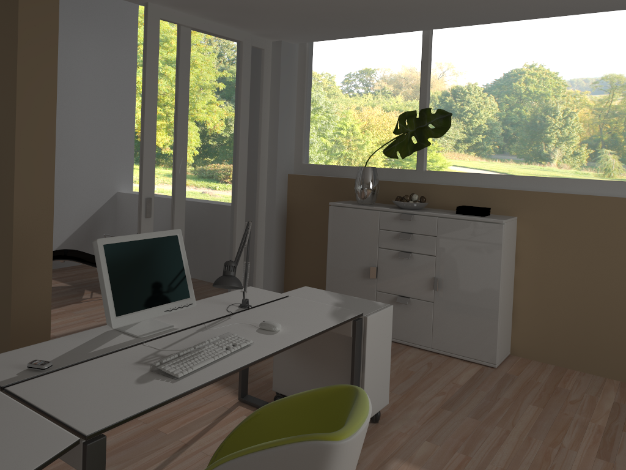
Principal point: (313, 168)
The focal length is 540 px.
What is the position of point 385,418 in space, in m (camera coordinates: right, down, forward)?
(0.42, 1.46, 3.14)

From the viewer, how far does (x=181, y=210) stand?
14.8ft

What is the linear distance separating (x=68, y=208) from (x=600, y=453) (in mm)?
5976

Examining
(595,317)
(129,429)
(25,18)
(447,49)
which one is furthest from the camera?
(447,49)

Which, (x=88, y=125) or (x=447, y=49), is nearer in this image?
(x=447, y=49)

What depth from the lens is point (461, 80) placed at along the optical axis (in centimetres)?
459

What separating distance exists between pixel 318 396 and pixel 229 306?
4.10 ft

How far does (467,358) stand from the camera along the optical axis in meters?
4.07

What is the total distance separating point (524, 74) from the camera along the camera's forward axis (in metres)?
4.29

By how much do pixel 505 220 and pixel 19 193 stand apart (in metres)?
3.28

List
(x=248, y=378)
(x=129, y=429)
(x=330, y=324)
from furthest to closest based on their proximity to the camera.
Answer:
(x=248, y=378) > (x=129, y=429) > (x=330, y=324)

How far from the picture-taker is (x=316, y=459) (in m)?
1.38

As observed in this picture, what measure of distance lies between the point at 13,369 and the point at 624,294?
378 centimetres

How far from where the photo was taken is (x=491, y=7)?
3877 mm

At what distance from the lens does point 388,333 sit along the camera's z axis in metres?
3.06

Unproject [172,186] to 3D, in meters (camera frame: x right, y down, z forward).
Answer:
(-1.15, 0.15, 4.41)

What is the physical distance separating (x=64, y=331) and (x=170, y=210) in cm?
130

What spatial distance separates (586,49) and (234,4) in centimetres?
267

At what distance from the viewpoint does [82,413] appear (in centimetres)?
167

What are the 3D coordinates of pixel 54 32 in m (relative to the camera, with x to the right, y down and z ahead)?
(-1.64, -0.86, 3.41)

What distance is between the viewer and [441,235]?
165 inches

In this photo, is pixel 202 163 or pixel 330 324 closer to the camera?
pixel 330 324

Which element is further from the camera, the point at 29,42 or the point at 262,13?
the point at 262,13
